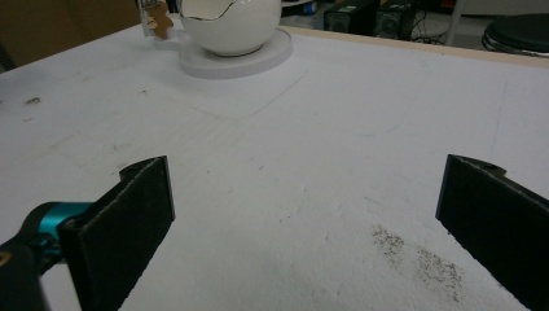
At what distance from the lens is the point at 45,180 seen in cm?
24.4

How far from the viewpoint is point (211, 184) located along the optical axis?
0.220 metres

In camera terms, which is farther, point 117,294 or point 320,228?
point 320,228

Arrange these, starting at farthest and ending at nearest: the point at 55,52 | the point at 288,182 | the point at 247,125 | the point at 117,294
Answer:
the point at 55,52
the point at 247,125
the point at 288,182
the point at 117,294

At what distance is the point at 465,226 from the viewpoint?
0.267 ft

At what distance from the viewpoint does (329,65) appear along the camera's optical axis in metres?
0.356

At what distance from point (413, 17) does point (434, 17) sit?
2.748 ft

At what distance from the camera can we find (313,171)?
0.720 feet

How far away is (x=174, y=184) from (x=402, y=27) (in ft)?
5.519

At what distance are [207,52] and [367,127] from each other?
0.851 feet

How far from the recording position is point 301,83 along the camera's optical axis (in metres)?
0.329

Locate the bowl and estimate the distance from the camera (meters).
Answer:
(231, 25), 0.328 meters

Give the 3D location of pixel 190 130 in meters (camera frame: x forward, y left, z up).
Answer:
(0.280, 0.083, 0.025)

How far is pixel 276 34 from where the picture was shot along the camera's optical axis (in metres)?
0.418

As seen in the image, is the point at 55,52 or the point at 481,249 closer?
the point at 481,249

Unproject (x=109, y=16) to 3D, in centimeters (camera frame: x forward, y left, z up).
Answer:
(165.9, 98.0, 82.5)

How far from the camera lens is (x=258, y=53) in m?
0.374

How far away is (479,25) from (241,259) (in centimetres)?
263.2
